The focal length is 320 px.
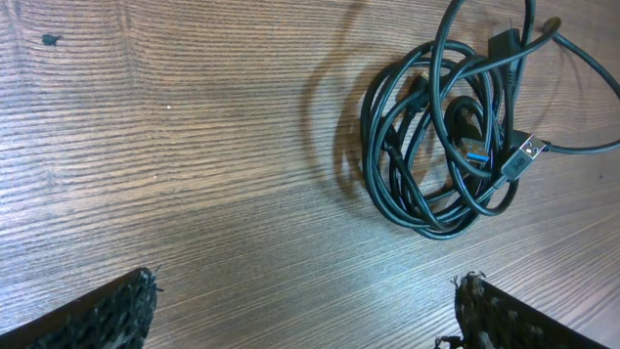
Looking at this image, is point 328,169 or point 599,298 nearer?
point 328,169

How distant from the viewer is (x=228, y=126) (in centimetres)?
16.1

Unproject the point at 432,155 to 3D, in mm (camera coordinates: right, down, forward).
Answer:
(91, -14, 236)

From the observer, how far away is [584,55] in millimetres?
325

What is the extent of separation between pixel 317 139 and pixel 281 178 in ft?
0.104

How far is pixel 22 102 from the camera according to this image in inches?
4.79

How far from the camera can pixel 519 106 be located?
11.23 inches

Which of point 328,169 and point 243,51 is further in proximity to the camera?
point 328,169

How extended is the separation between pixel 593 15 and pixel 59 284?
501mm

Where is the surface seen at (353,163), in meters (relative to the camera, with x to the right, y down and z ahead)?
(0.027, -0.007, 0.201)

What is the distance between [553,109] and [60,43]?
15.43 inches

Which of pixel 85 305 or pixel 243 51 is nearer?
pixel 85 305

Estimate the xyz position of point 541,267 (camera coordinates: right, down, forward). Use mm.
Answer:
(251, 101, 339)

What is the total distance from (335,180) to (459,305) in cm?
11.2

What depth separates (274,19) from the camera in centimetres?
16.6

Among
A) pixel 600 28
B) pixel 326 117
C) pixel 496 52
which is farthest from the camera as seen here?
pixel 600 28

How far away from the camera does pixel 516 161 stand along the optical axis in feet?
0.683

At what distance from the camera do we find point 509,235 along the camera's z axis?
11.86 inches

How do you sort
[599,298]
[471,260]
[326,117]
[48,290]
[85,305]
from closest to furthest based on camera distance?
[85,305], [48,290], [326,117], [471,260], [599,298]

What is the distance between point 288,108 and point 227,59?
4.0 centimetres

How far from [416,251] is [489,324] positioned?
0.166 metres

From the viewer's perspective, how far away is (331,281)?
0.664 ft

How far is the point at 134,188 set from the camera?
0.143 metres
